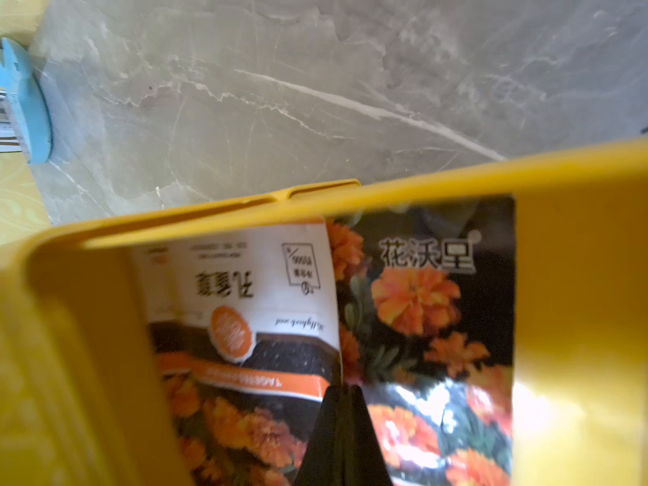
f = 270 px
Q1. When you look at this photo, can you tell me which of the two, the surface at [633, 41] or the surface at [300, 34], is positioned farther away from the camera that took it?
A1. the surface at [300, 34]

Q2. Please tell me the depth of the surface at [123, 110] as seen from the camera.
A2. about 298 millimeters

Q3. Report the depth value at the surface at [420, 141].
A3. about 150 millimeters

